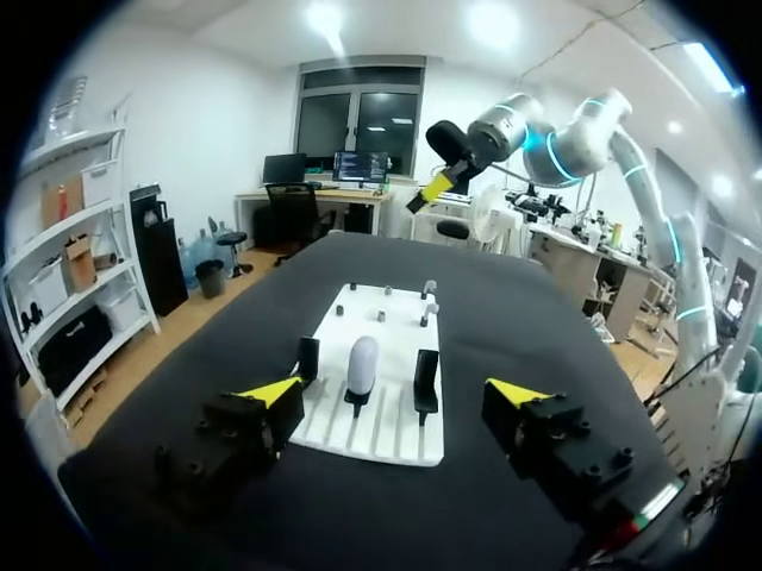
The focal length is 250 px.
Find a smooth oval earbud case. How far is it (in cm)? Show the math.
Position in the image: (360, 365)
Edges: (358, 396), (367, 335)
Span in pixels = sqrt((367 - 358)^2 + (396 - 335)^2) = 62 px
Physical span ≈ 5.4 cm
Distance from the camera = focal length * physical span / span in pixels = 250 * 5.4 / 62 = 21.8 cm
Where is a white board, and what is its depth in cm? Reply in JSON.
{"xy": [383, 419], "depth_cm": 20.4}
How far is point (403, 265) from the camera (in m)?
0.562
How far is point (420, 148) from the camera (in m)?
2.498
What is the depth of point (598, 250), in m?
1.221
